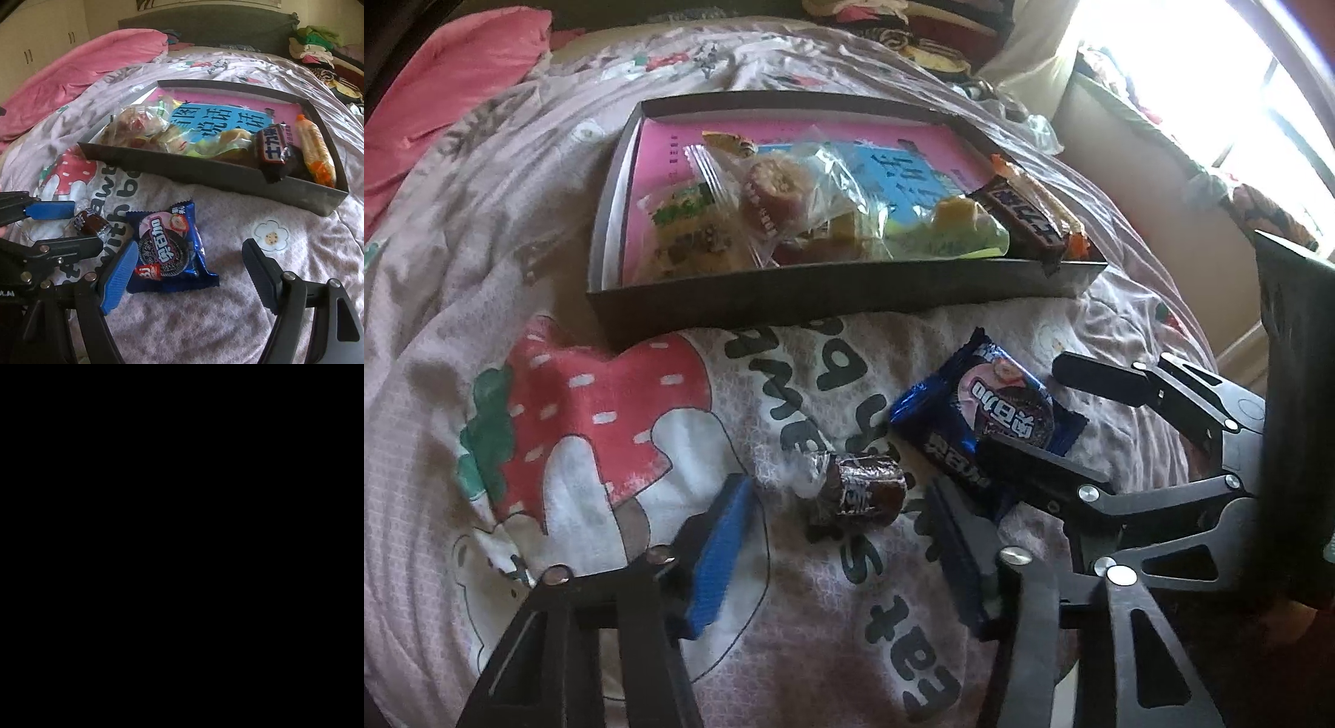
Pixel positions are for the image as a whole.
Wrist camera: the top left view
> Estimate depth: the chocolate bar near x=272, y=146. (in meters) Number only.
0.120
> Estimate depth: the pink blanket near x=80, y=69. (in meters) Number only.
0.506
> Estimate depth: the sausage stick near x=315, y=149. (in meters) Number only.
0.121
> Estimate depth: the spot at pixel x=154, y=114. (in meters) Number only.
0.166
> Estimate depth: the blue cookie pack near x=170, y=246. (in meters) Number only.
0.113
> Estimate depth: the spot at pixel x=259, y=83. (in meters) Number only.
0.378
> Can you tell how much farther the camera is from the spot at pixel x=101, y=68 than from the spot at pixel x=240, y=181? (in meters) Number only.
0.420
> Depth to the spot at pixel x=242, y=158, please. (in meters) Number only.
0.134
